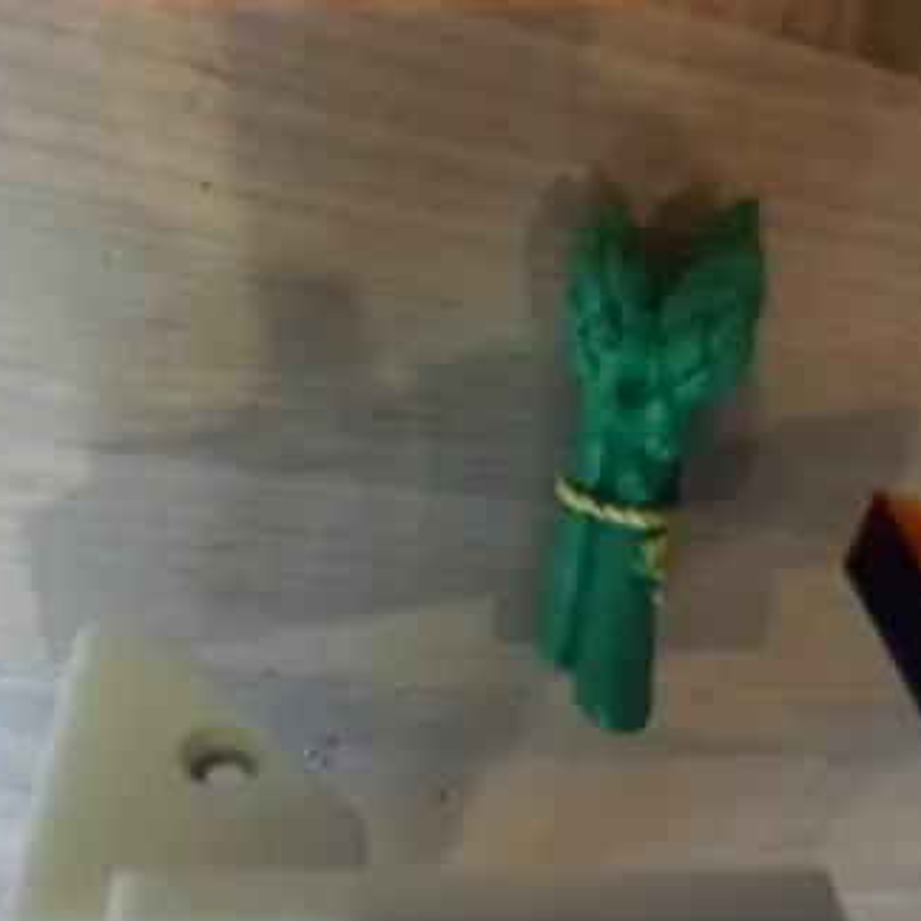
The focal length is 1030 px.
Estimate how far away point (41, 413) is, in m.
0.173
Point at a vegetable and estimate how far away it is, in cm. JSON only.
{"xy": [626, 453], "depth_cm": 18.3}
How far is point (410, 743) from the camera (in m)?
0.222
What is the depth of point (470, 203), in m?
0.176
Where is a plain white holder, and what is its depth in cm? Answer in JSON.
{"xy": [174, 825], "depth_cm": 10.6}
